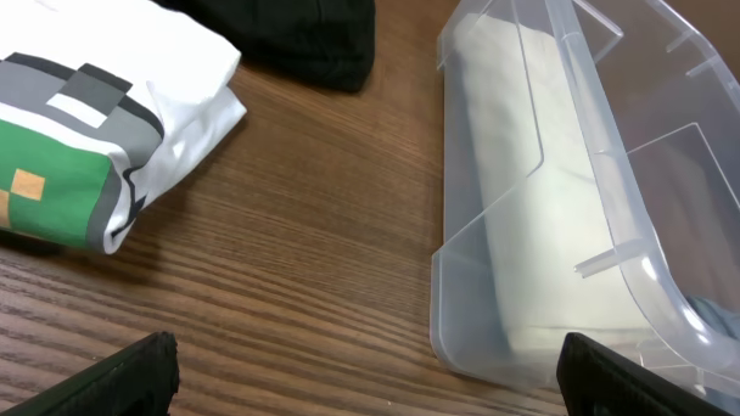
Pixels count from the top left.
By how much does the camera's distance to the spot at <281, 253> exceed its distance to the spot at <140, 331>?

48 mm.

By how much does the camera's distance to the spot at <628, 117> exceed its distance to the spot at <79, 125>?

312 mm.

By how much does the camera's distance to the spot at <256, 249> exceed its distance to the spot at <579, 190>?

52 mm.

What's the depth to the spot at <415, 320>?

236 mm.

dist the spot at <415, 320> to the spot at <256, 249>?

102 mm.

